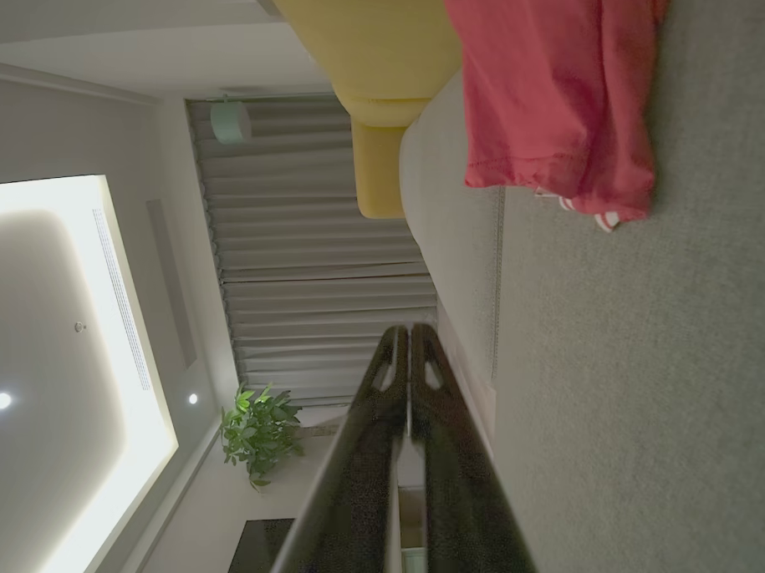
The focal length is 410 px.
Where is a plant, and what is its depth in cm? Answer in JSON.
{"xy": [257, 429], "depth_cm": 334.1}
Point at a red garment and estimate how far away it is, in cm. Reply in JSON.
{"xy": [555, 27], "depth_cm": 16.7}
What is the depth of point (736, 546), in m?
0.13
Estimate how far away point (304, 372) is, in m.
4.19
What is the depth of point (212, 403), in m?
3.96
